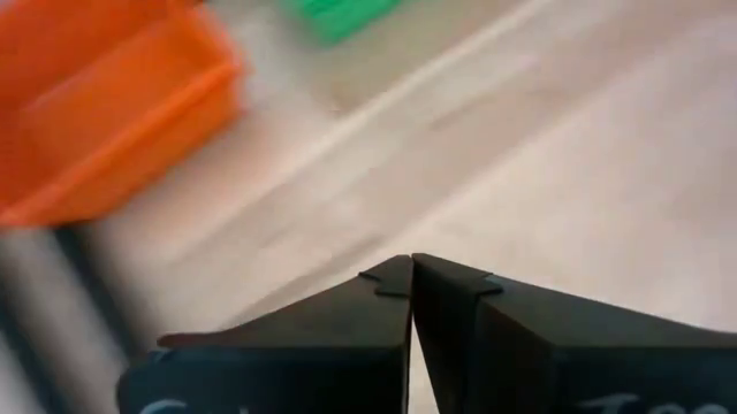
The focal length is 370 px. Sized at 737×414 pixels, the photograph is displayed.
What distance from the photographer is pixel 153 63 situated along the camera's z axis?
27.6cm

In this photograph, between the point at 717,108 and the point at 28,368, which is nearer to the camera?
the point at 28,368

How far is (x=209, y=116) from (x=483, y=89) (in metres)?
0.196

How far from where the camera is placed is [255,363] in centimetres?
3.5

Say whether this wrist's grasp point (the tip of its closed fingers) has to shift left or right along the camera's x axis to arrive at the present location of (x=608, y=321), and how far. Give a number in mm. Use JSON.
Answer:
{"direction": "right", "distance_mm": 22}

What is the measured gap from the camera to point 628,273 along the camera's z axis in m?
0.259

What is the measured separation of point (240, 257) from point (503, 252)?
0.182 meters

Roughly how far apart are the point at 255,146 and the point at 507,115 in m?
0.187

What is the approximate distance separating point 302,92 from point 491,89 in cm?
14.2

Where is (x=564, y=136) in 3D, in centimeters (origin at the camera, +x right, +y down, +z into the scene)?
(14.3, -5.5, 27.5)

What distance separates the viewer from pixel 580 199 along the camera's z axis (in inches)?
10.52

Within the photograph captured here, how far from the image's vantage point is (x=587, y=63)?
28.5cm

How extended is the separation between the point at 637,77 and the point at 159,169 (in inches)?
14.18

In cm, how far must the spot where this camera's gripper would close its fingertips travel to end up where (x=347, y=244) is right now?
15.1

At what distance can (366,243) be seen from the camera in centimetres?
25.8

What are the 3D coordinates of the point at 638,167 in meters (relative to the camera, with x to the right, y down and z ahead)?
(0.197, -0.032, 0.272)

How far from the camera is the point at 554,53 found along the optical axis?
0.939ft

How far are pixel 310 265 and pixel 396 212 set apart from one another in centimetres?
7.0

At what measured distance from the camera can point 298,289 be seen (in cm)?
25.2

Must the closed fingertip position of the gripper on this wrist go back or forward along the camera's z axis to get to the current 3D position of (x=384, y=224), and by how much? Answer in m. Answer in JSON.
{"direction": "forward", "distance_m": 0.151}

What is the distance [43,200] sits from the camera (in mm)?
202

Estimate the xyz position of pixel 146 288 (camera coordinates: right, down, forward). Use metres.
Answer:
(-0.152, 0.053, 0.250)

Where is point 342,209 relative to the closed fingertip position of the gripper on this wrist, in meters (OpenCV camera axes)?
(-0.031, -0.020, 0.152)
